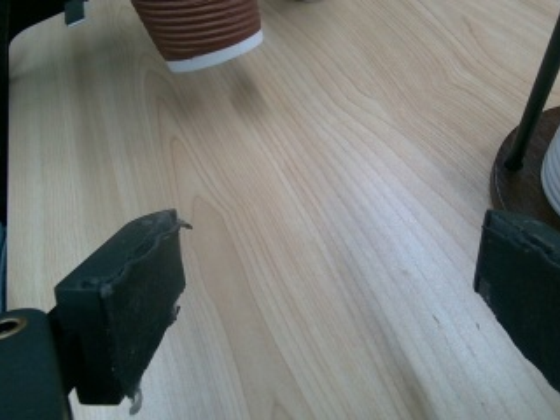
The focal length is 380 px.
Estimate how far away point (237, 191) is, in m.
0.231
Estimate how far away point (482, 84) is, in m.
0.237
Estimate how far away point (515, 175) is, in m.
0.187
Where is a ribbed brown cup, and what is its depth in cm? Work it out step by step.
Location: (195, 27)
Edge pixels: (147, 30), (258, 30)
Size in pixels = 258 - 147 = 111 px
Real size ≈ 6.1 cm
Depth = focal length × real size / size in pixels = 380 × 6.1 / 111 = 20.9 cm
